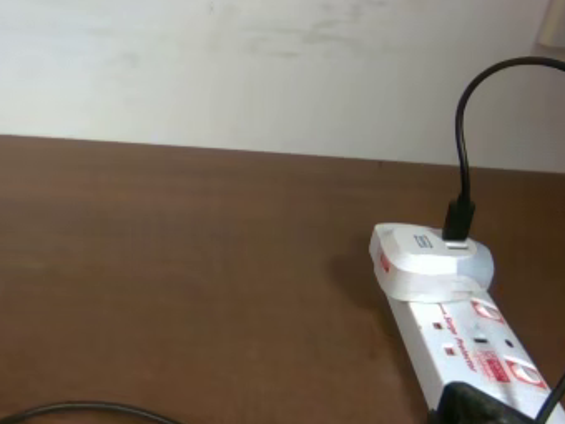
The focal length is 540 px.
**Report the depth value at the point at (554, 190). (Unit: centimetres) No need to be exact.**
It's about 64 cm away.

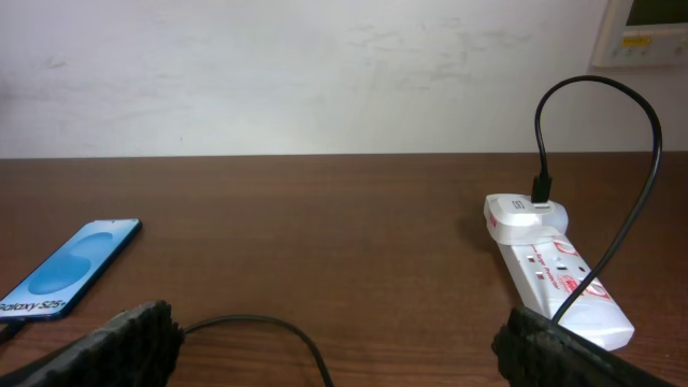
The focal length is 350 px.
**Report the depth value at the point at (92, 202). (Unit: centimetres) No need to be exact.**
It's about 52 cm away.

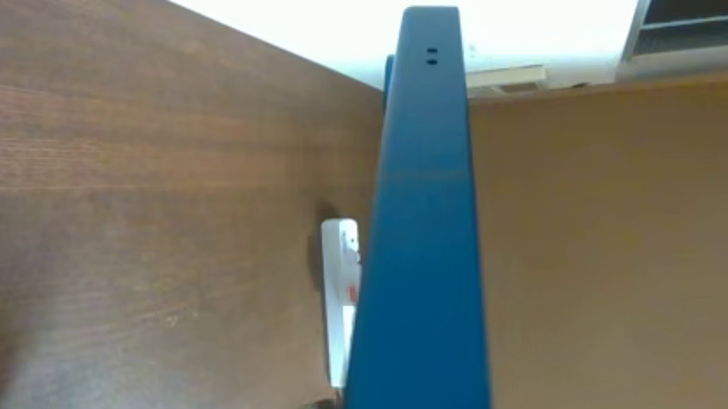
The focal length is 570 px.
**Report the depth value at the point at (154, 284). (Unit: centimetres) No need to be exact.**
It's about 44 cm away.

